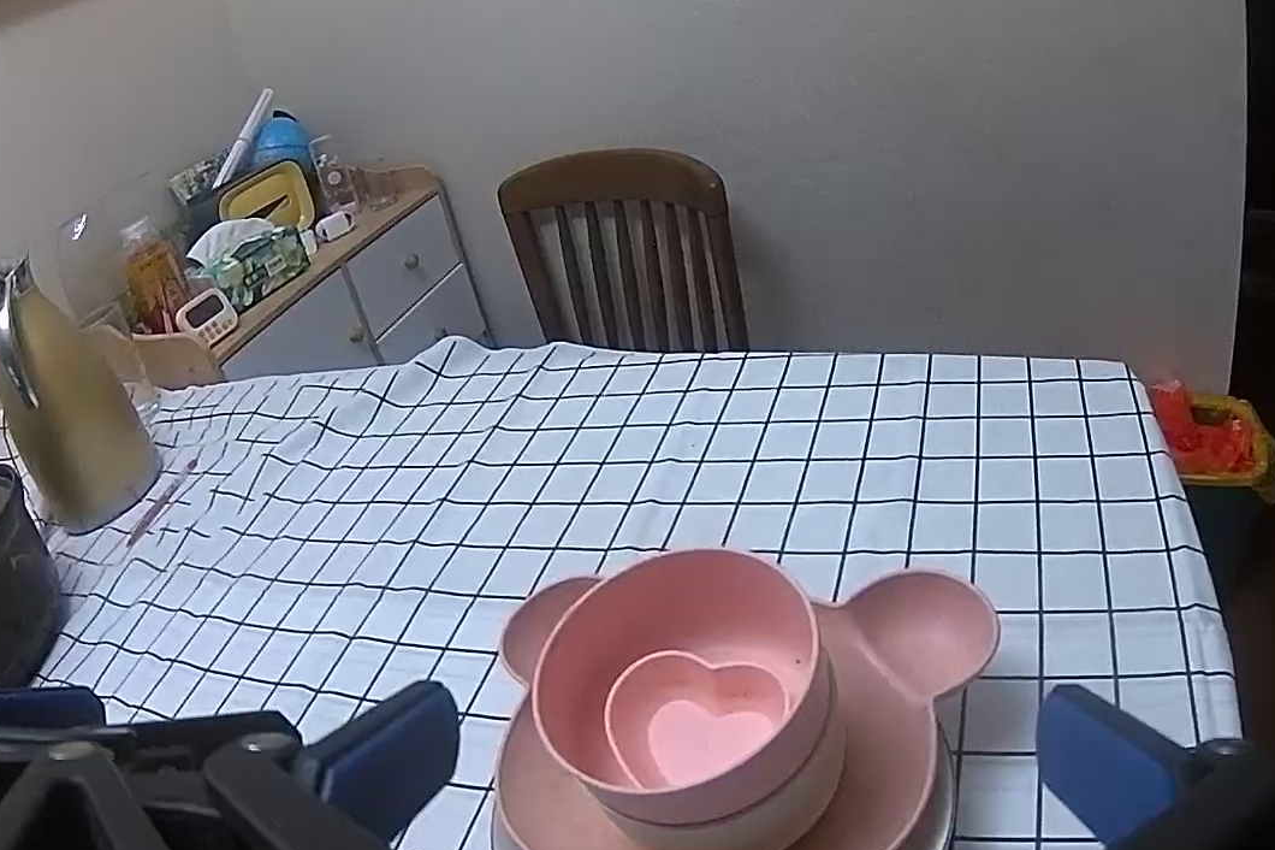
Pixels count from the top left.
Pushing the black grid rightward: does that bring it nearer the image centre? yes
With col = 1 - int(2 * x / width), which index would the black grid get, column 0 or column 1? column 1
